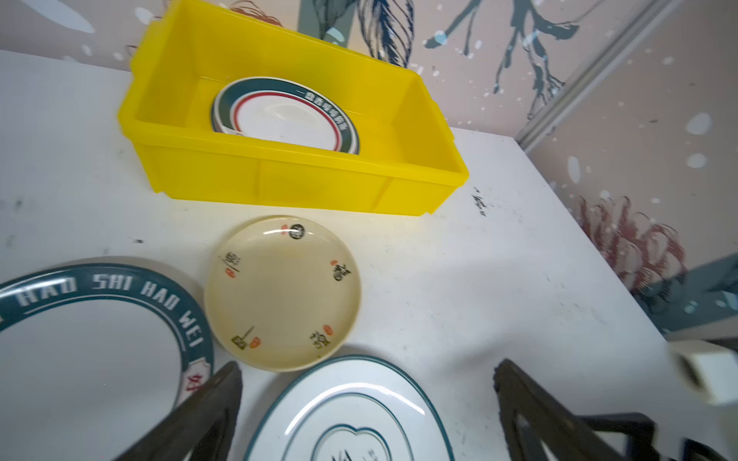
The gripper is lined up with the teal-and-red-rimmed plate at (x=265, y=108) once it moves 14.5 cm left and 6.0 cm up.
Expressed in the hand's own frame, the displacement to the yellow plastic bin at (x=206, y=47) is 21.8 cm left, 13.3 cm up and 36.5 cm forward.
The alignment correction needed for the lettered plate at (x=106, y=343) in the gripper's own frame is 19.9 cm left and 7.8 cm down.
